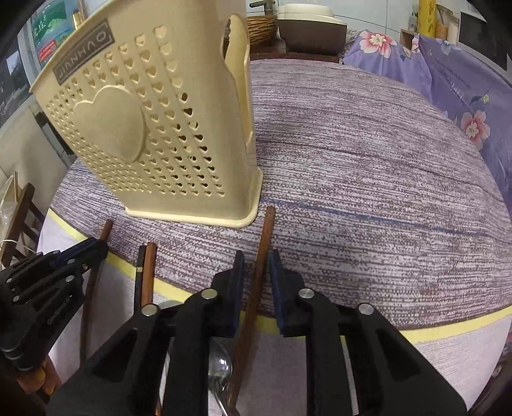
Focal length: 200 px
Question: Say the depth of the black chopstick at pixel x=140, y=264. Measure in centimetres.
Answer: 12.8 cm

